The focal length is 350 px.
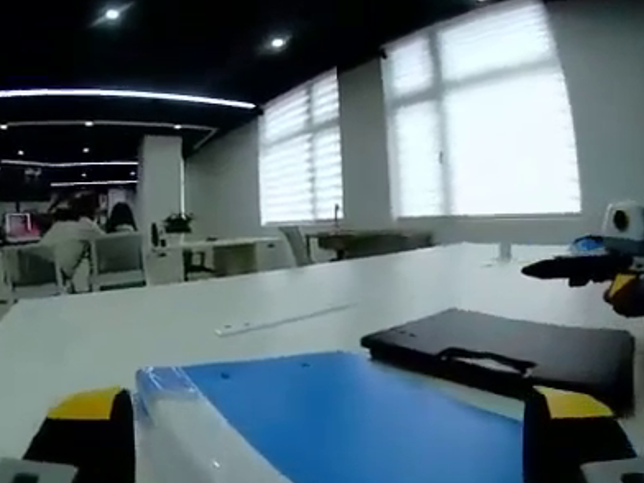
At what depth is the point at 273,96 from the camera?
4612 millimetres

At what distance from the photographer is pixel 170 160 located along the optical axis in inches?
228.48

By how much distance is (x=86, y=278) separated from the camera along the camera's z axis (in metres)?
2.29

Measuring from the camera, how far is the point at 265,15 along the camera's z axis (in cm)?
283.4

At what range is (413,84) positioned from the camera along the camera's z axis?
2898 mm

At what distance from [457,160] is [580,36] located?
4.910 feet

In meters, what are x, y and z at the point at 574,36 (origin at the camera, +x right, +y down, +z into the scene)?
(1.842, -1.496, 1.707)

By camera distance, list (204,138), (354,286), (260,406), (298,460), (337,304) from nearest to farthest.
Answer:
(298,460)
(260,406)
(337,304)
(354,286)
(204,138)

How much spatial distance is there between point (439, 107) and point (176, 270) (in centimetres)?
283.9

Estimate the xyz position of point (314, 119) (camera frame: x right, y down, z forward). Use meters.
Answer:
(-0.096, -1.475, 4.020)

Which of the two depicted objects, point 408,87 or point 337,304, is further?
point 408,87

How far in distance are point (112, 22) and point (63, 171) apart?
422.0 cm

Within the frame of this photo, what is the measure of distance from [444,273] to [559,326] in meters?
0.66

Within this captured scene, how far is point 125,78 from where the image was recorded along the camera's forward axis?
345.6 cm

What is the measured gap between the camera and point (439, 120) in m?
2.75

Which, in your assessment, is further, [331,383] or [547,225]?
[547,225]

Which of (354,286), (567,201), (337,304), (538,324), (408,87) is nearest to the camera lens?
(538,324)

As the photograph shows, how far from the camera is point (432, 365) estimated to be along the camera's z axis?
365 millimetres

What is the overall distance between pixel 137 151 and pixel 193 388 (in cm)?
665.5

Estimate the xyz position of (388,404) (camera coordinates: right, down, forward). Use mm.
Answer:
(50, 126, 243)

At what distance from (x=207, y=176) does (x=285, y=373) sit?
667.3cm

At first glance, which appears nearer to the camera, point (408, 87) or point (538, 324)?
point (538, 324)

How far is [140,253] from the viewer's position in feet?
8.19
